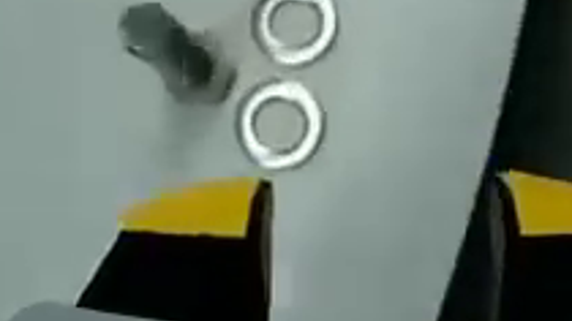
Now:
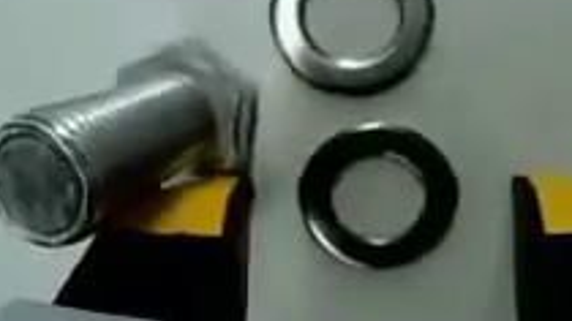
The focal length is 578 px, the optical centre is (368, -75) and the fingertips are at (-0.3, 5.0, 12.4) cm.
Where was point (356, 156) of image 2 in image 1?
[274, 100]
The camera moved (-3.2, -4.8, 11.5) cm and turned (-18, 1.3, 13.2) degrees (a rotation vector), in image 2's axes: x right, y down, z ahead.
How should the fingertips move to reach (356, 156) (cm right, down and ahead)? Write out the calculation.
In image 1: (274, 100)
Lens distortion: noticeable, but triangulation still works here
With the camera's turn undone = (274, 100) rotated by (18, -1.3, -13.2) degrees = (286, -68)
Shift in y = -68 - 156 = -224 px
Pixels from centre = -68 - (-75) = 7 px
Depth = (focal length * move down - pixels from centre * move ahead) / shift = (578 * (-4.8) - 7 * 11.5) / (-224) = (-2774.4 - 80.5) / (-224) = -2854.9 / (-224) = 12.7 cm
Right of the camera: about -0.3 cm
Down from the camera: about 5.4 cm
Offset = (right, down, depth) - fingertips = (-0.3, 5.4, 12.7) - (-0.3, 5.0, 12.4) = (0.0, 0.4, 0.3) cm
Is that point where the fingertips would close? yes
